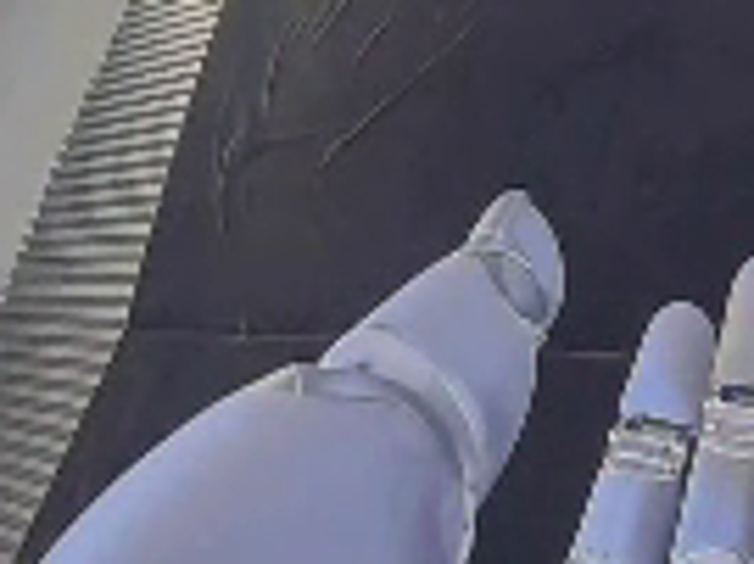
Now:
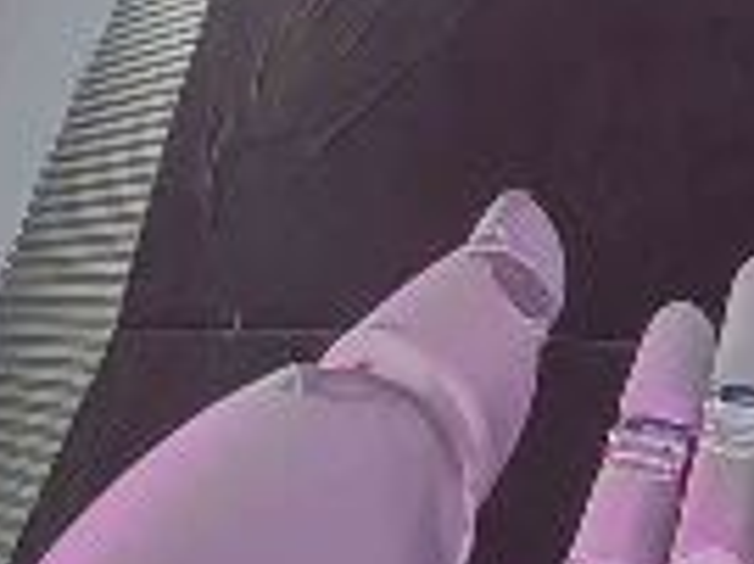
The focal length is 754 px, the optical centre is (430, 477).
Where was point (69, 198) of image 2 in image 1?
[80, 197]
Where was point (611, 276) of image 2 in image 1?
[616, 281]
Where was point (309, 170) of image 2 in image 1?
[320, 175]
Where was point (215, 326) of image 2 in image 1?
[223, 330]
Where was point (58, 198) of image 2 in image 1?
[69, 197]
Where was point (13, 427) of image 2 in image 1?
[24, 426]
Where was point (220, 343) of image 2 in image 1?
[228, 347]
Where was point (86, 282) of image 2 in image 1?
[96, 282]
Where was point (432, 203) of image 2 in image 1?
[440, 210]
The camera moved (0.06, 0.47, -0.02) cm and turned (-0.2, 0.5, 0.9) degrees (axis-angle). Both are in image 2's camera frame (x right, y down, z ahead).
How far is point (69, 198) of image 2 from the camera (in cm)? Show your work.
Same point in image 1: (80, 197)
Lens distortion: too large to triangulate
Depth ≈ 157.7 cm
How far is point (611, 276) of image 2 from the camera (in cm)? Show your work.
Same point in image 1: (616, 281)
Lens distortion: too large to triangulate
Depth ≈ 79.7 cm
